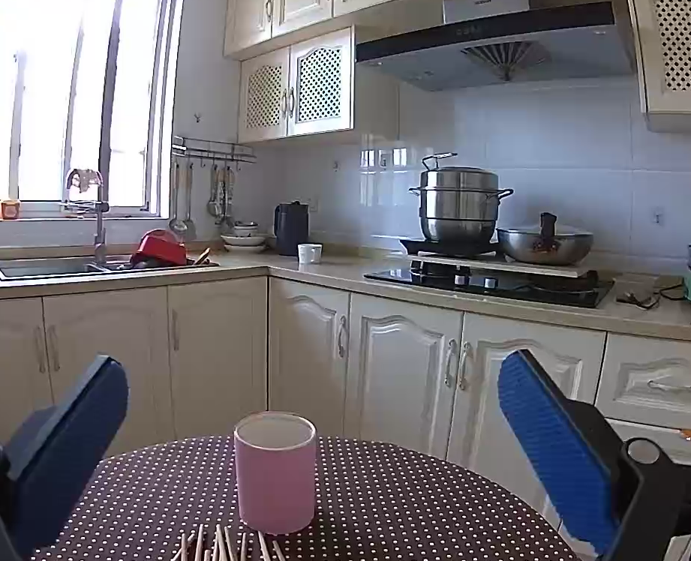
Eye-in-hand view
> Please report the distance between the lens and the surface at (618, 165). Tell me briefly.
1.37 m from the camera.
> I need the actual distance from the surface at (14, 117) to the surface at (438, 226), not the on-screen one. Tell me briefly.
Looks like 1.74 m.
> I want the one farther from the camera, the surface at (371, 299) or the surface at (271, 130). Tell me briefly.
The farther one is the surface at (271, 130).
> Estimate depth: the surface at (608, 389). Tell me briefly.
Estimated at 0.99 m.
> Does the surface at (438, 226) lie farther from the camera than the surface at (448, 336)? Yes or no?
yes
